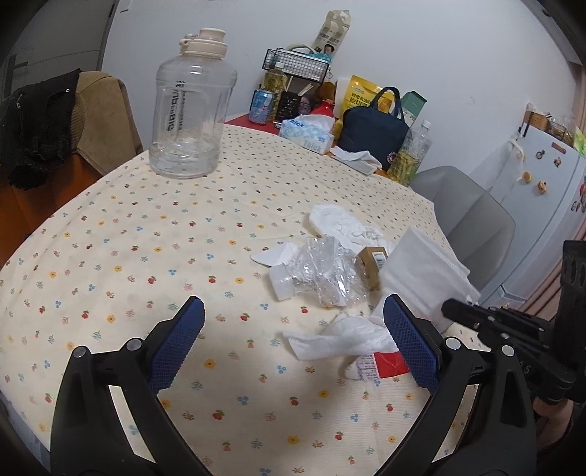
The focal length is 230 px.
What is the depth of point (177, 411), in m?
0.099
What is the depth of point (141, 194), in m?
0.246
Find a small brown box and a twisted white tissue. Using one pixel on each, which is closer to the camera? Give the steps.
Small brown box: pixel (372, 262), depth ~ 24.3 cm
Twisted white tissue: pixel (337, 339), depth ~ 16.6 cm
Compare the depths: 16.6 < 24.3
Answer: twisted white tissue
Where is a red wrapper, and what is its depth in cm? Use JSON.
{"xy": [385, 366], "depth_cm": 17.4}
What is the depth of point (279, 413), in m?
0.121
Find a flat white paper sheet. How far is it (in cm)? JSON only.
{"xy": [425, 275], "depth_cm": 17.9}
